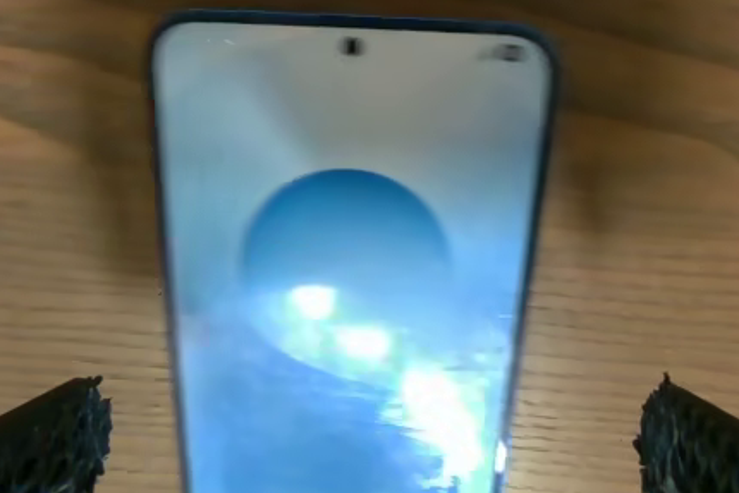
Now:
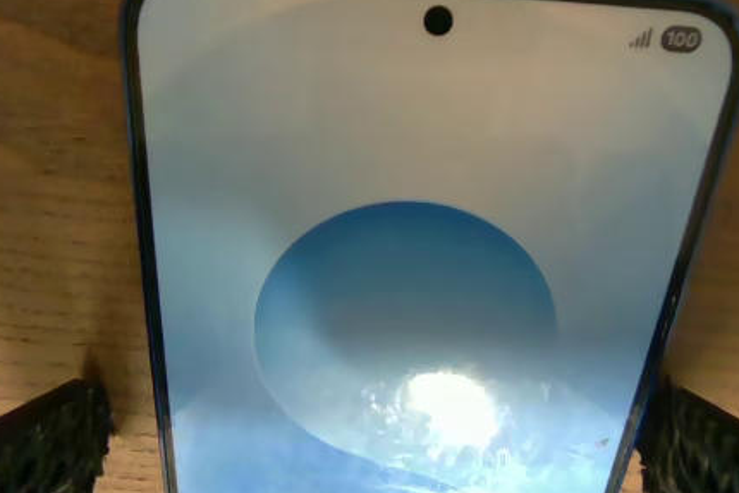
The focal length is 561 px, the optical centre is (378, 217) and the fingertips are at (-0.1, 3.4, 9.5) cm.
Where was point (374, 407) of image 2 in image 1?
[326, 330]
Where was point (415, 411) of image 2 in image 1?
[356, 331]
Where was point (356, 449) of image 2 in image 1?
[317, 364]
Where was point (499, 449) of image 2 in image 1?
[421, 359]
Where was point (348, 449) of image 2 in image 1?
[311, 364]
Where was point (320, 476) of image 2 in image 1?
[290, 387]
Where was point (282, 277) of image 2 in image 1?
[259, 226]
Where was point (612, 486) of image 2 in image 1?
[508, 386]
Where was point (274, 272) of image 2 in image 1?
[253, 223]
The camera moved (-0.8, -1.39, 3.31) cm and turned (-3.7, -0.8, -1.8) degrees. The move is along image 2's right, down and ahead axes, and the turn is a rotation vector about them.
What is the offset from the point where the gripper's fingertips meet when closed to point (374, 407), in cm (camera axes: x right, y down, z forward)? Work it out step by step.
Match in image 1: (326, 330)
Lens distortion: small
With the camera's turn undone = (326, 330) rotated by (3.7, 0.8, 1.8) degrees = (331, 291)
Parallax in y = 291 - 407 = -116 px
Pixels from centre = 291 - 217 = 74 px
Depth = (focal length * move down - pixels from centre * move ahead) / parallax = (561 * (-1.39) - 74 * 3.31) / (-116) = (-779.79 - 244.94) / (-116) = -1024.73 / (-116) = 8.8 cm
Right of the camera = (x - centre x) * depth / focal length = (374 - 378) * 8.8 / 561 = -0.1 cm
Down from the camera = (y - centre y) * depth / focal length = (407 - 217) * 8.8 / 561 = 3.0 cm
From the fingertips = (right, down, depth) - fingertips = (-0.1, 3.0, 8.8) - (-0.1, 3.4, 9.5) = (0.0, -0.4, -0.7) cm
If I closed now, would that point be between the fingertips? yes
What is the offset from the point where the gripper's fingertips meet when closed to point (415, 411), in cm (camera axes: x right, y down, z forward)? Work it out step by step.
Match in image 1: (356, 331)
Lens distortion: small
With the camera's turn undone = (356, 331) rotated by (3.7, 0.8, 1.8) degrees = (361, 293)
Parallax in y = 293 - 411 = -118 px
Pixels from centre = 293 - 217 = 76 px
Depth = (focal length * move down - pixels from centre * move ahead) / parallax = (561 * (-1.39) - 76 * 3.31) / (-118) = (-779.79 - 251.56) / (-118) = -1031.35 / (-118) = 8.7 cm
Right of the camera = (x - centre x) * depth / focal length = (415 - 378) * 8.7 / 561 = 0.6 cm
Down from the camera = (y - centre y) * depth / focal length = (411 - 217) * 8.7 / 561 = 3.0 cm
From the fingertips = (right, down, depth) - fingertips = (0.6, 3.0, 8.7) - (-0.1, 3.4, 9.5) = (0.7, -0.4, -0.8) cm
If I closed now, would that point be between the fingertips? yes
